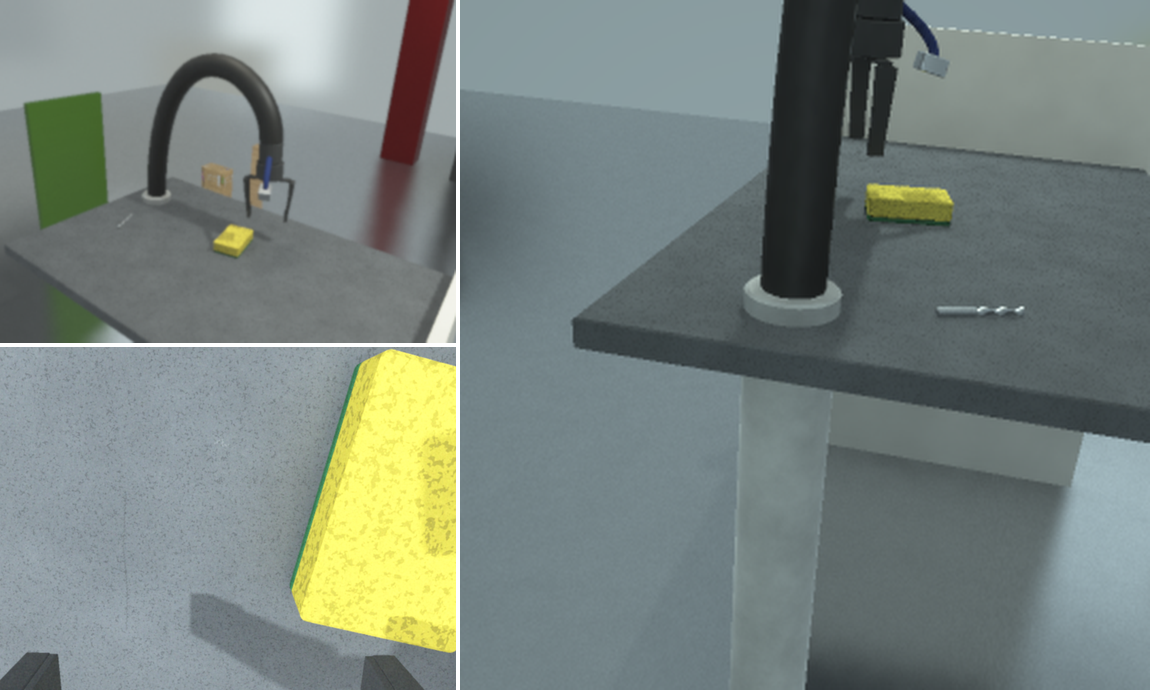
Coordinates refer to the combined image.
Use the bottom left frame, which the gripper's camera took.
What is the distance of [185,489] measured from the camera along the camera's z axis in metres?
0.173

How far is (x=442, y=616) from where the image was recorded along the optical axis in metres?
0.152

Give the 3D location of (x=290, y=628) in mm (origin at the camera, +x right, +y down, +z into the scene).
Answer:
(32, 56, 189)

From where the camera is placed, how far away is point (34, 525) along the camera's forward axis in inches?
6.97

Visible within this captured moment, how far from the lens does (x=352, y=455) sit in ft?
0.453

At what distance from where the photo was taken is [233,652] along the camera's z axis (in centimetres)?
19.3

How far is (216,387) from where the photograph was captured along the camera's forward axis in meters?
0.162

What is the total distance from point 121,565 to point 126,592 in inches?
0.55

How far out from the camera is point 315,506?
0.170 metres

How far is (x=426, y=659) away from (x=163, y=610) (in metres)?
0.138

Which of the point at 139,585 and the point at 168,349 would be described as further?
the point at 139,585

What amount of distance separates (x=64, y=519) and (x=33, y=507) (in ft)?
0.050

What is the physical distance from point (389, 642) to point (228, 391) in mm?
147

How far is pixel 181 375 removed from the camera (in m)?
0.161

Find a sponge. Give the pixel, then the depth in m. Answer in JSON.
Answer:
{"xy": [398, 507], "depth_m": 0.141}

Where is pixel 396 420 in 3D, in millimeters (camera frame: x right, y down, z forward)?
(60, -35, 134)

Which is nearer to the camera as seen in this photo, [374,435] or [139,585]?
[374,435]

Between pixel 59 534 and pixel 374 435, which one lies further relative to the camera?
pixel 59 534
